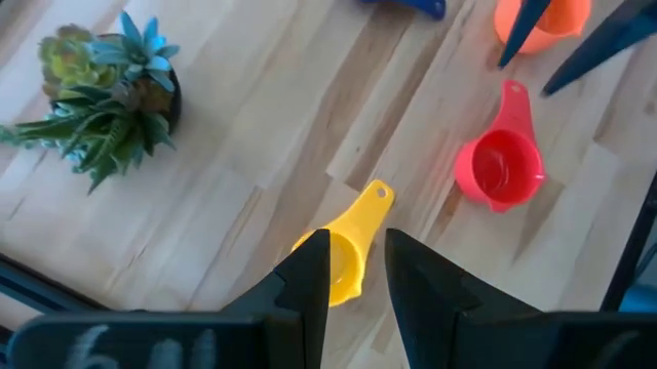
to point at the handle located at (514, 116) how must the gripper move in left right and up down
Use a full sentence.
Centering the claw on the handle located at (514, 116) means moving it 0.182 m right and 0.008 m up.
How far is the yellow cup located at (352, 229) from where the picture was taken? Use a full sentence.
The yellow cup located at (352, 229) is at a depth of 0.318 m.
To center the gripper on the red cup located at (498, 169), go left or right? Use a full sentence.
The red cup located at (498, 169) is positioned to the gripper's right.
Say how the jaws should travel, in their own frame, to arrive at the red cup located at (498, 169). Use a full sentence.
It's 0.182 m right, 0.055 m down and 0.269 m forward in the gripper's frame.
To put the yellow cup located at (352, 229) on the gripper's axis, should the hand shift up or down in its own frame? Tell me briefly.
Shift down.
